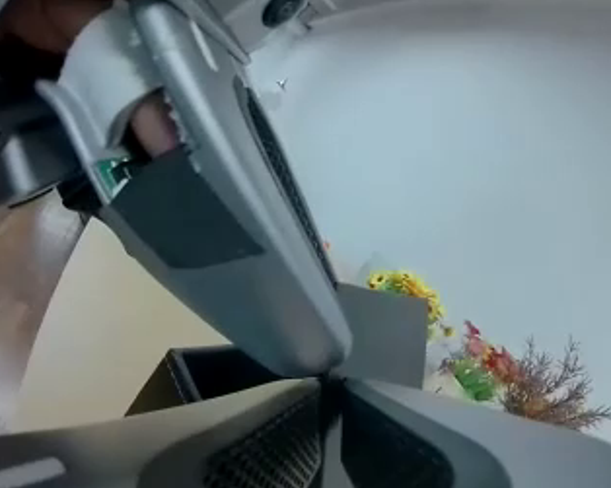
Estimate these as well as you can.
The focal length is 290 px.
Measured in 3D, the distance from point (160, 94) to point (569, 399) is 0.703 m.
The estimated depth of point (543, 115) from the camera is 0.924 m.
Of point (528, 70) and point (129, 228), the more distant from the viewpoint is point (528, 70).
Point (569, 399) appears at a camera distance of 0.388 m.
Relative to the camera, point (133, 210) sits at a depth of 0.081 m.
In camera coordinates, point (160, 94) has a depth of 0.071 m.
